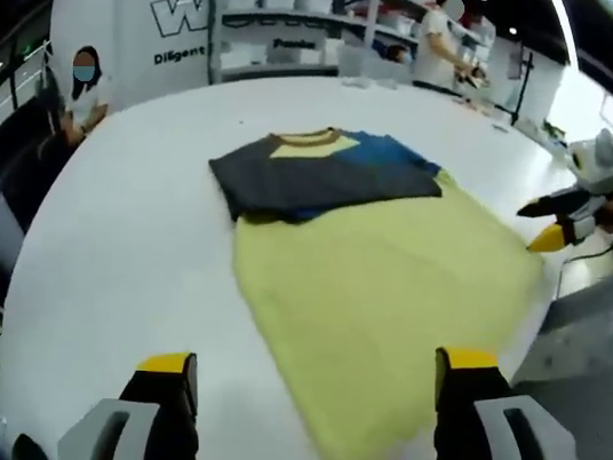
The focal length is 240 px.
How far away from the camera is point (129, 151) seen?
1.256ft

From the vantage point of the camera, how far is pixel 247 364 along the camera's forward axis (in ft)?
0.476

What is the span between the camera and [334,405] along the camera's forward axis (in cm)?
12.6

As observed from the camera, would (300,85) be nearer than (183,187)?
No

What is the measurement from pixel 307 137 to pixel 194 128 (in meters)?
0.247

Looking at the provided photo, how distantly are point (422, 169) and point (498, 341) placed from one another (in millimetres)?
286

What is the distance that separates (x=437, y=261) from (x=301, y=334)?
0.511ft

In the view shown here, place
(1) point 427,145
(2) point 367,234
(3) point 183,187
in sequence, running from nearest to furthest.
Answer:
(2) point 367,234, (3) point 183,187, (1) point 427,145

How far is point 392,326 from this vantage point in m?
0.170

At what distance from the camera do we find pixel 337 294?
0.190 metres

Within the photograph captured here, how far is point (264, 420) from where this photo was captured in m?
0.117

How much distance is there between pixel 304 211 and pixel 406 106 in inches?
28.58

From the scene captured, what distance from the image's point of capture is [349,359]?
0.151 metres

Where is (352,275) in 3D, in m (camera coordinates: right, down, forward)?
(0.040, 0.039, 0.204)

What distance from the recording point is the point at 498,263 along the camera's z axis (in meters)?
0.223

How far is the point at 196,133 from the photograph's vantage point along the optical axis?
1.404 feet

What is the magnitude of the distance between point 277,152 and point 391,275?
0.817ft

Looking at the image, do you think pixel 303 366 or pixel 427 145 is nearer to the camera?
pixel 303 366

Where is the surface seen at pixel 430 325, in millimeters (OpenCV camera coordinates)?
(102, 78, 170)

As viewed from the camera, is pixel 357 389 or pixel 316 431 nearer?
pixel 316 431

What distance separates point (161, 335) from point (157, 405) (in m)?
0.117

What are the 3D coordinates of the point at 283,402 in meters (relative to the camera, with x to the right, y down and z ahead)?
(-0.016, 0.110, 0.127)

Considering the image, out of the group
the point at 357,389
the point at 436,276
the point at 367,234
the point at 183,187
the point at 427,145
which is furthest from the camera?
the point at 427,145
